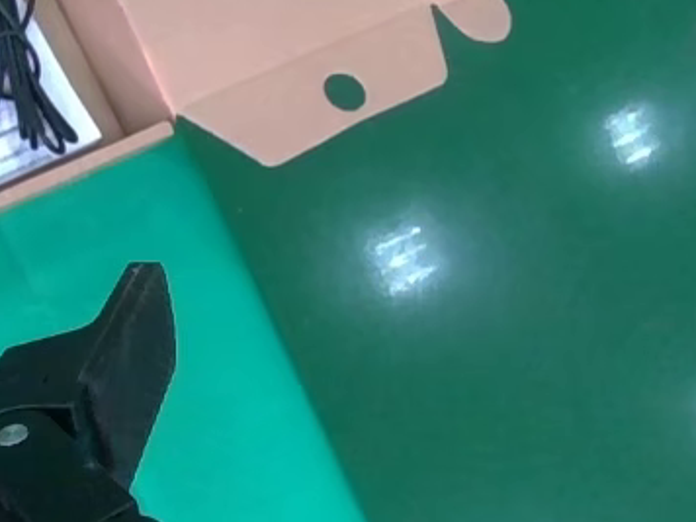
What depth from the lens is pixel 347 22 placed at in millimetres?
467

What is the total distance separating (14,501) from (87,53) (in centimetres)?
38.6

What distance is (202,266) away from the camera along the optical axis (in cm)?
46.7

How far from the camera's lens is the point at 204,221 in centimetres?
47.1

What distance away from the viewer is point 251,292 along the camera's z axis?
1.579 feet

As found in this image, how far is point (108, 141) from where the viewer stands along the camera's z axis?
1.452 ft

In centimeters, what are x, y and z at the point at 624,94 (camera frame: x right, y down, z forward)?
(23.4, -14.0, 70.6)

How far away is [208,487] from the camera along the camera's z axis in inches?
17.75

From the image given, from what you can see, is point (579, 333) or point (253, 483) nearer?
point (253, 483)

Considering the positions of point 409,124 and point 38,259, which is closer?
point 38,259

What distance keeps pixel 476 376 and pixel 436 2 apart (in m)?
0.241

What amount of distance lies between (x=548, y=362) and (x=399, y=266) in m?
0.145

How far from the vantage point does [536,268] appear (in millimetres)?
616

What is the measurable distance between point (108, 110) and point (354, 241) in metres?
0.166

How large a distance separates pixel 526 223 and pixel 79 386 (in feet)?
1.751

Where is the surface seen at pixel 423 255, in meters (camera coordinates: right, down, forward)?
(0.050, -0.004, 0.557)

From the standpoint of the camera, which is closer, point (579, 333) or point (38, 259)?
point (38, 259)

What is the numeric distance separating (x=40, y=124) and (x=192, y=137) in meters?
0.083

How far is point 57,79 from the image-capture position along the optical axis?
43.3cm

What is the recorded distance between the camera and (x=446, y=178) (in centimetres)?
57.6

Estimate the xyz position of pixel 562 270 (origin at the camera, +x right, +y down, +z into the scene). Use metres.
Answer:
(0.160, 0.007, 0.631)
